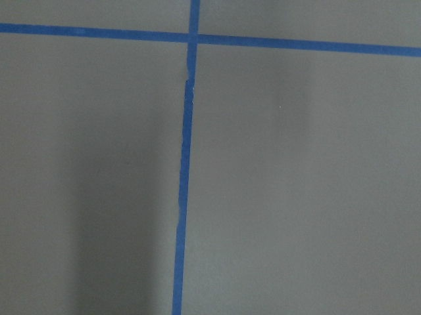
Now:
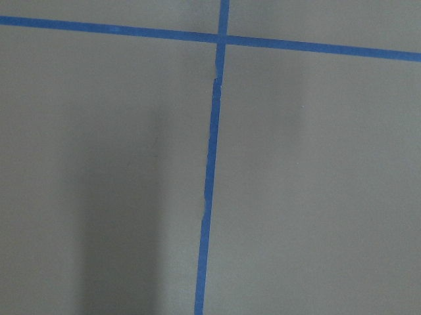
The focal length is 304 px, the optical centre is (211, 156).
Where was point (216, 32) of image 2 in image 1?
[187, 31]
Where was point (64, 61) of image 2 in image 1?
[29, 66]
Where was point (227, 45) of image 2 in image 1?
[198, 45]
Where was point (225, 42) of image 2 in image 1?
[197, 42]
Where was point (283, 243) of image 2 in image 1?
[262, 249]
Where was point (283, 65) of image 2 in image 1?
[258, 64]
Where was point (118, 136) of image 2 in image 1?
[88, 143]
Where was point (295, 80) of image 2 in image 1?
[270, 79]
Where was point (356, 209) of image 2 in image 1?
[337, 212]
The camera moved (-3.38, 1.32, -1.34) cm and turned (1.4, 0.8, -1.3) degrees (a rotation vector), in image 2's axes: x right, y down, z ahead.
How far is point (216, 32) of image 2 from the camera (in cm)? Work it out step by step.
Match in image 1: (187, 31)
Lens distortion: small
With the camera's turn undone = (187, 31) rotated by (-1.4, -0.8, 1.3) degrees = (186, 39)
Disparity in x = 186 - 216 = -30 px
Pixels from centre = 186 - 211 = -25 px
Depth = (focal length * move right - pixels from centre * move ahead) / disparity = (304 * (-3.38) - (-25) * (-1.34)) / (-30) = (-1027.52 - 33.5) / (-30) = -1061.02 / (-30) = 35.4 cm
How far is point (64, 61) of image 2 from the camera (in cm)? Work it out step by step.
Match in image 1: (29, 66)
Lens distortion: small
With the camera's turn undone = (29, 66) rotated by (-1.4, -0.8, 1.3) degrees = (27, 69)
Disparity in x = 27 - 64 = -37 px
Pixels from centre = 27 - 211 = -184 px
Depth = (focal length * move right - pixels from centre * move ahead) / disparity = (304 * (-3.38) - (-184) * (-1.34)) / (-37) = (-1027.52 - 246.56) / (-37) = -1274.08 / (-37) = 34.4 cm
